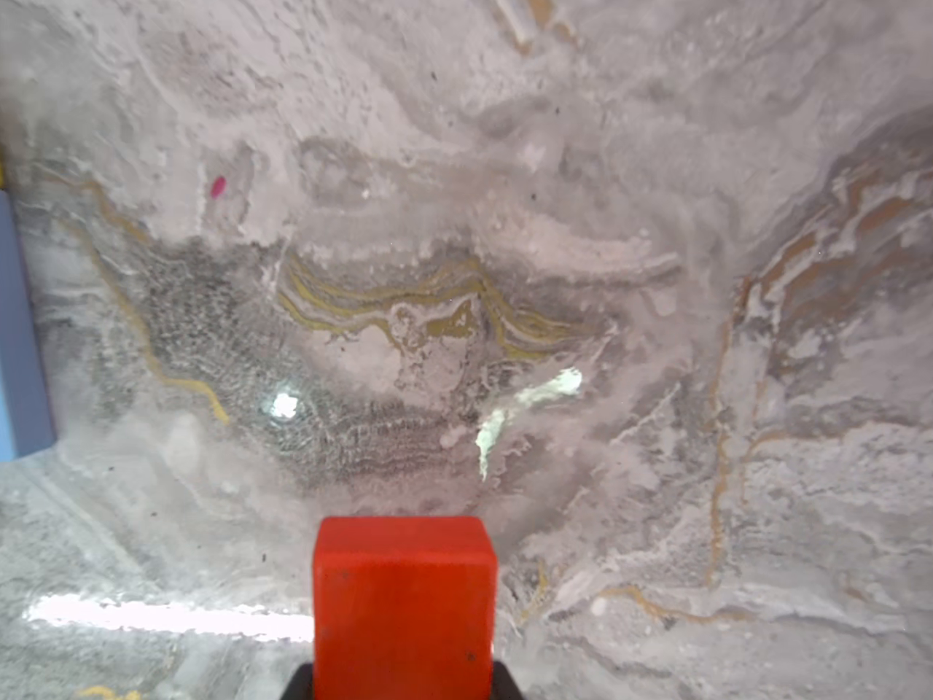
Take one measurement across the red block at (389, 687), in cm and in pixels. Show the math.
Physical size ≈ 2.9 cm
Endpoints: (314, 687), (489, 687)
Apparent size = 489 − 314 = 175 px
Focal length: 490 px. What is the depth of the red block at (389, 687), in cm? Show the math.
Distance = focal length × physical size ÷ apparent size = 490 × 2.9 ÷ 175 = 8.1 cm
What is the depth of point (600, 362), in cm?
13.1
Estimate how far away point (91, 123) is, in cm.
11.9
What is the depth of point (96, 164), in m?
0.121
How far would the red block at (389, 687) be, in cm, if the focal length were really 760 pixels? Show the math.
Distance = focal length × physical size ÷ apparent size = 760 × 2.9 ÷ 175 = 12.6 cm
